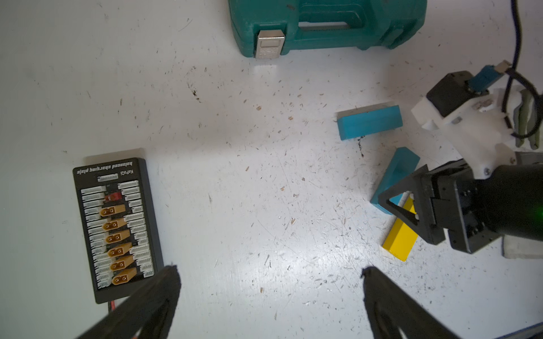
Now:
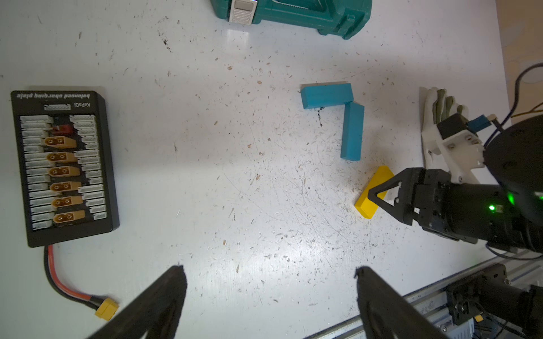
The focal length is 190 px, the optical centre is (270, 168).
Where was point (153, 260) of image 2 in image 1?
[196, 308]
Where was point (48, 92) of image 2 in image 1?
[100, 165]
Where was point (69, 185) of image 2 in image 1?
[121, 250]
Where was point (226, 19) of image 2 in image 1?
[253, 57]
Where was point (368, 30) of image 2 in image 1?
[420, 31]
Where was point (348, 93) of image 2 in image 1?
[395, 117]
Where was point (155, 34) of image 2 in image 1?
[185, 86]
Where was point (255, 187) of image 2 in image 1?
[290, 232]
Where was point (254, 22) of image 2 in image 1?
[282, 54]
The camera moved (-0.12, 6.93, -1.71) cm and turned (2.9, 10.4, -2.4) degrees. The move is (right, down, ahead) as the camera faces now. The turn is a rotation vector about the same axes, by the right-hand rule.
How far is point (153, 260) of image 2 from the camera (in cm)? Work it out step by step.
In image 1: (196, 308)
Lens distortion: small, but non-square pixels can throw off triangulation
Depth ≈ 22.7 cm
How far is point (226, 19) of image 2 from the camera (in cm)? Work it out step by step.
In image 1: (253, 57)
Lens distortion: small, but non-square pixels can throw off triangulation
Depth ≈ 27.3 cm
